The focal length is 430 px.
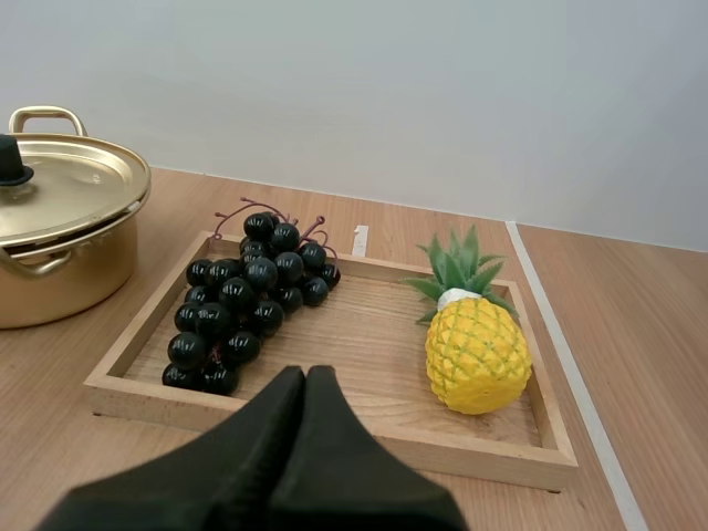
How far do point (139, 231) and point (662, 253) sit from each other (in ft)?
1.772

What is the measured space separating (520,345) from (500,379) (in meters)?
0.023

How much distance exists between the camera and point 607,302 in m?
0.385

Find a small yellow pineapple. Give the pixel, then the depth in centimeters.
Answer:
(475, 350), 22.8 centimeters

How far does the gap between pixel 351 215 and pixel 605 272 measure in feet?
0.862

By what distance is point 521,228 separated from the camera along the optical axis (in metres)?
0.479

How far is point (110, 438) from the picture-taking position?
22.6 cm

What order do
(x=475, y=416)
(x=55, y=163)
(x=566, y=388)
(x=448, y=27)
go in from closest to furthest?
(x=475, y=416), (x=566, y=388), (x=55, y=163), (x=448, y=27)

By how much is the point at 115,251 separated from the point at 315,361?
0.507 feet

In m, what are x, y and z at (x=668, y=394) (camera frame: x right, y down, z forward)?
(0.222, 0.090, 0.304)

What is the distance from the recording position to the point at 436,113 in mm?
425

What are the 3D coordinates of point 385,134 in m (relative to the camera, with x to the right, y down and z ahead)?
(0.029, -0.139, 0.443)

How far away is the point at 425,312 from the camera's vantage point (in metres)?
0.330

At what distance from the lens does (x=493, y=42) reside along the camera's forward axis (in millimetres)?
384

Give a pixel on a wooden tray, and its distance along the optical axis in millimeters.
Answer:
[365,332], 304 millimeters

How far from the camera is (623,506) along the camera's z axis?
232 millimetres

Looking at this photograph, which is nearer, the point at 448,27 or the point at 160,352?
the point at 160,352

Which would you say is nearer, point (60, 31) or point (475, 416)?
point (475, 416)

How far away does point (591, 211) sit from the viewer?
1.550 feet
